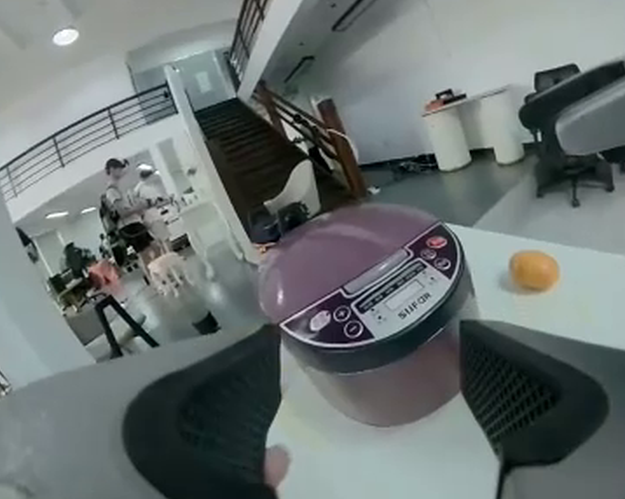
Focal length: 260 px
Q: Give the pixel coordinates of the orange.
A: 535,273
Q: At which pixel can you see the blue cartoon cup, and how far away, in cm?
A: No blue cartoon cup visible.
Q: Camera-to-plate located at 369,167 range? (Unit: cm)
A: Not in the image.
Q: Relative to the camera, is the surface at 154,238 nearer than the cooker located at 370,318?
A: No.
